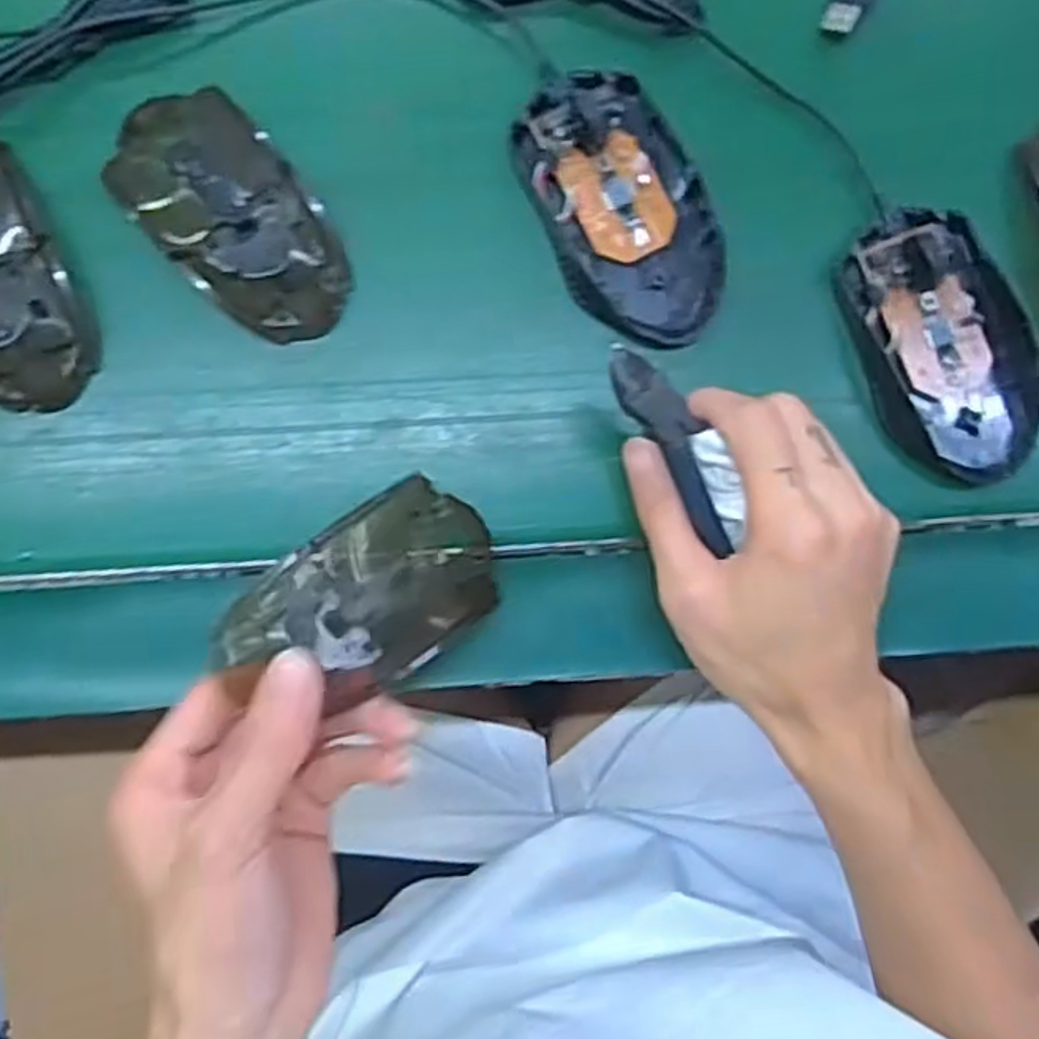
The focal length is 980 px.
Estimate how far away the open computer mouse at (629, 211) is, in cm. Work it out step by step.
Edge pixels: (565, 77), (687, 347)
True size ≈ 11.8 cm
Size in the image = √((687 - 565)² + (347 - 77)²) = 296 px
Depth = focal length · true size / size in the image = 980 · 11.8 / 296 = 39.1 cm
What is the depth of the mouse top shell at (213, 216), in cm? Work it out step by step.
Edge pixels: (133, 108), (335, 328)
True size ≈ 11.6 cm
Size in the image = √((335 - 133)² + (328 - 108)²) = 299 px
Depth = focal length · true size / size in the image = 980 · 11.6 / 299 = 38.0 cm
